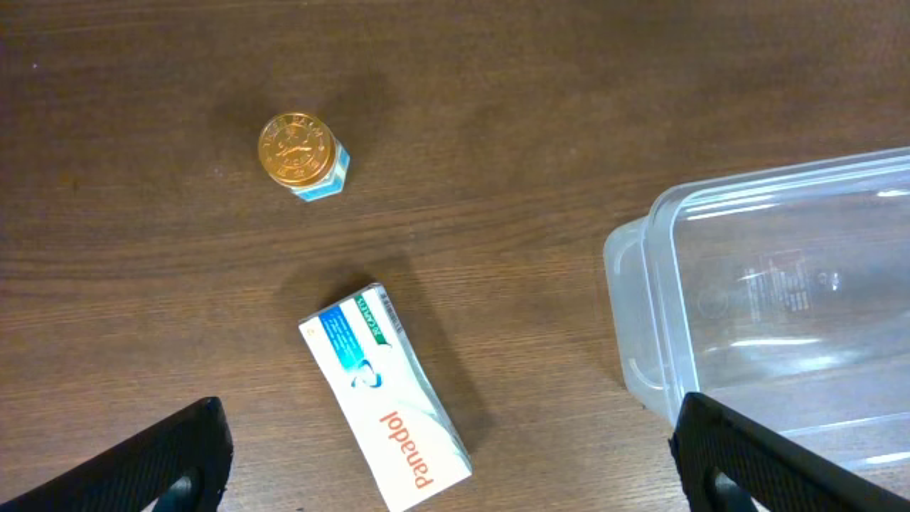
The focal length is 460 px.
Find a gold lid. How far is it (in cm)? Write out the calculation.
Position in the image: (299, 150)
Edge pixels: (269, 121), (323, 176)
Size in pixels = √((323 − 269)² + (176 − 121)²) = 77 px
Physical size ≈ 3.9 cm
Distance = focal length × physical size ÷ size in pixels = 460 × 3.9 ÷ 77 = 23.3 cm
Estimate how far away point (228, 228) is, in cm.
28.9
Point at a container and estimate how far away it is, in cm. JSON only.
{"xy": [759, 268], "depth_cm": 29.8}
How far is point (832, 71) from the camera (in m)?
0.31
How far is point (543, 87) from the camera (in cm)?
30.1
